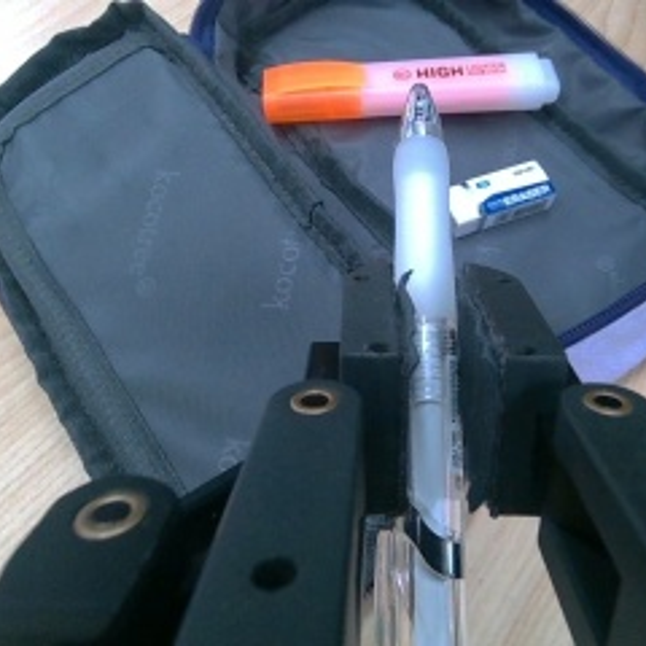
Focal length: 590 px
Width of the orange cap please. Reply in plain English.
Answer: I'd estimate 24 millimeters.
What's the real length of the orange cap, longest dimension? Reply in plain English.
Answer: Somewhere around 38 millimeters.
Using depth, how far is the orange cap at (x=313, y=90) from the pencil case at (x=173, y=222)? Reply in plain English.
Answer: About 82 millimeters apart.
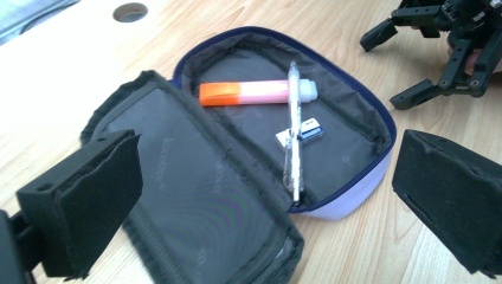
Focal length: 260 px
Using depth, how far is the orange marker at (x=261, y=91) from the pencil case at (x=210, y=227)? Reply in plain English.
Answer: About 140 millimeters apart.
